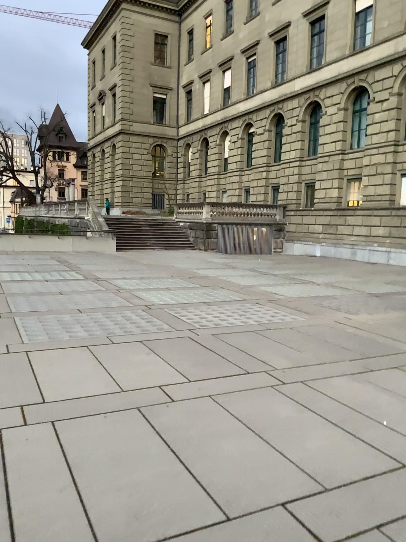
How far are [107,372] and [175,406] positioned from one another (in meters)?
1.03

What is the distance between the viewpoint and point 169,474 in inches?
119

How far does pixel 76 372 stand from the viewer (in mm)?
4723

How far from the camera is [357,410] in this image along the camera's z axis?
4203mm

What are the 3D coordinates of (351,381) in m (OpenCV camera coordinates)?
(1.64, 1.28, 4.96)

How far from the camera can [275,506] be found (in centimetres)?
273

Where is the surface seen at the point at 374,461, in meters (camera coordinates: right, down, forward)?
(1.27, 1.45, 3.32)

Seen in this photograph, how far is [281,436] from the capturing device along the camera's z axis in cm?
364

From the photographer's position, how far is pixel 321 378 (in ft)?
16.4

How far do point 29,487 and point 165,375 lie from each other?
7.20ft

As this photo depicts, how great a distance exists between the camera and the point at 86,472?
3.00 meters

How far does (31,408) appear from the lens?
392 cm

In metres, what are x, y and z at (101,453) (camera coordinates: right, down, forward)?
(-0.73, 1.36, 3.26)

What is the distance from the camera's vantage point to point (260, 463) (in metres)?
3.21
